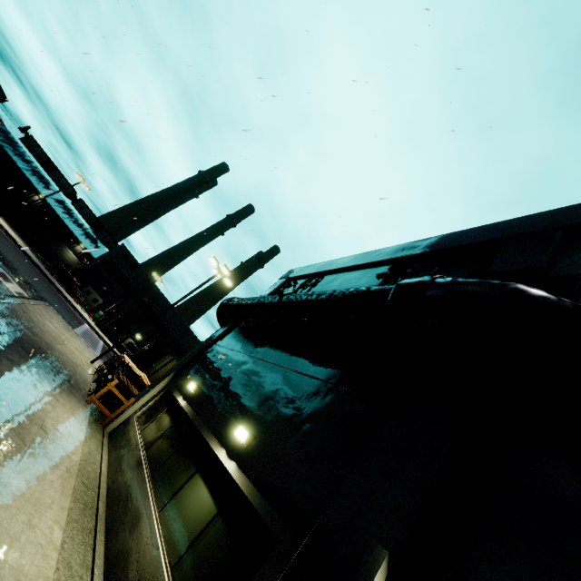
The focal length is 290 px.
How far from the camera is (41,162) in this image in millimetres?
50000

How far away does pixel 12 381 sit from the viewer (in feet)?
23.5

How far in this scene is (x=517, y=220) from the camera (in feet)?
23.5

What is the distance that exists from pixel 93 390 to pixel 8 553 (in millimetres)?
10717

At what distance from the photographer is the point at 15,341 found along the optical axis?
9336 mm

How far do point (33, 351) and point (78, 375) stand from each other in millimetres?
3256

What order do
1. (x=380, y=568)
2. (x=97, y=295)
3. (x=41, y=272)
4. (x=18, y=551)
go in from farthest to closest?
1. (x=97, y=295)
2. (x=41, y=272)
3. (x=18, y=551)
4. (x=380, y=568)

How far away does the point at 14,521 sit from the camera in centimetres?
415

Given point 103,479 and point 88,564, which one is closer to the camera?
point 88,564

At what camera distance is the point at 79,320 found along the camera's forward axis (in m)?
30.1

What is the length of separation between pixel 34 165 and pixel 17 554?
61.1 m

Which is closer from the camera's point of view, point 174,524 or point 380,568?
point 380,568

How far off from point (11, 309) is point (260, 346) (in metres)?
10.2

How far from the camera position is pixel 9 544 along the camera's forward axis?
150 inches

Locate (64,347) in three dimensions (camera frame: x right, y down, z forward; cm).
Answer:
(-1118, 280, 1434)

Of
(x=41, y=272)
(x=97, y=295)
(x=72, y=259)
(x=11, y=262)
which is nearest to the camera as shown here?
(x=11, y=262)

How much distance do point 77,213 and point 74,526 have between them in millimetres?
58978

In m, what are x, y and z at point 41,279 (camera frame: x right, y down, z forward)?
(-24.10, -1.10, 28.09)

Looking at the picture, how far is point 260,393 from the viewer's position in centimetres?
734

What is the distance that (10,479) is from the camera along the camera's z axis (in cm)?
468

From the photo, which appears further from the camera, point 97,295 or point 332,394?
point 97,295

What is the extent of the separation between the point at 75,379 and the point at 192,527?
33.0 ft

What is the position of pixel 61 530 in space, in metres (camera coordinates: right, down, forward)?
(-3.81, 3.99, 4.82)
